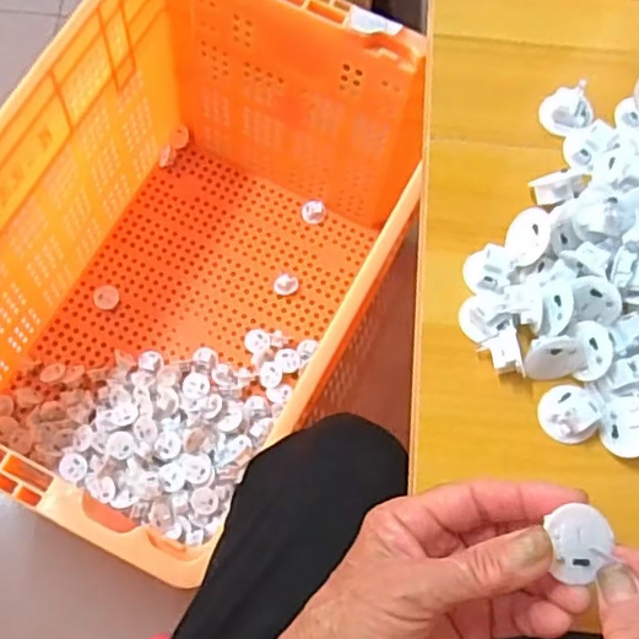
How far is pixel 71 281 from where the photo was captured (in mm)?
937

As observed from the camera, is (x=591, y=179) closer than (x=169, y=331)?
Yes

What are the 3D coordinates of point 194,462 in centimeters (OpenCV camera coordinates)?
(-14.8, 17.0, 81.4)

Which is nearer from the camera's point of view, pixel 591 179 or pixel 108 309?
pixel 591 179

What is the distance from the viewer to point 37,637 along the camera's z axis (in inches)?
31.41

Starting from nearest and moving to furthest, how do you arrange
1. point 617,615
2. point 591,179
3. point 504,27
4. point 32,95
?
point 617,615 < point 591,179 < point 504,27 < point 32,95

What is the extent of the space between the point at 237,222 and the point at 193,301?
0.134 metres

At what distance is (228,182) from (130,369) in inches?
12.37

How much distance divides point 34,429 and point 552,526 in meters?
0.708

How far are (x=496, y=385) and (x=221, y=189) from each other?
69.7 centimetres

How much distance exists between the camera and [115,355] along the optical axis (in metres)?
0.910

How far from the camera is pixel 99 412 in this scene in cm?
84.8

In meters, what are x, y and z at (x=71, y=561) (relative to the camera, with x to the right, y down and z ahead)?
(-0.309, 0.301, 0.831)

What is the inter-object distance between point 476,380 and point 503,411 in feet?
0.076

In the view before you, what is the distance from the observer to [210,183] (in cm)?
103.5

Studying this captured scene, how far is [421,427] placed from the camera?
1.326 feet

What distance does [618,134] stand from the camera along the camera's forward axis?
474mm

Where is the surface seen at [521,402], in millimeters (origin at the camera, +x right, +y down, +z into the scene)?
(116, 50, 418)

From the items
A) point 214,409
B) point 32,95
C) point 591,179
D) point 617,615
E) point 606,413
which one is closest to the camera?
point 617,615

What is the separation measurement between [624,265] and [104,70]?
61.2 cm

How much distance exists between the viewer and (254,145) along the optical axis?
1.000 m

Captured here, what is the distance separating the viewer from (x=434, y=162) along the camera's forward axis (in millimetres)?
480

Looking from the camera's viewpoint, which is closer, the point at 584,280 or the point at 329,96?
the point at 584,280
